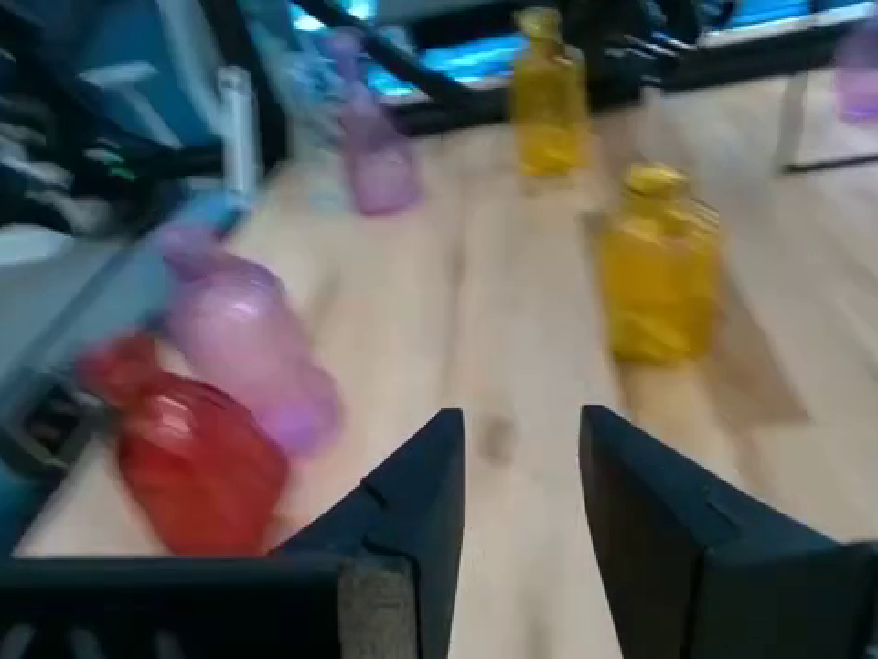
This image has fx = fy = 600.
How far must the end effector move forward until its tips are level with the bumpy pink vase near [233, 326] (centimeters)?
around 16.6cm

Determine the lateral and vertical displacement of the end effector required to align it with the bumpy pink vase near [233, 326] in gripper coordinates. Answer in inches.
4.7in to the left, 1.6in down

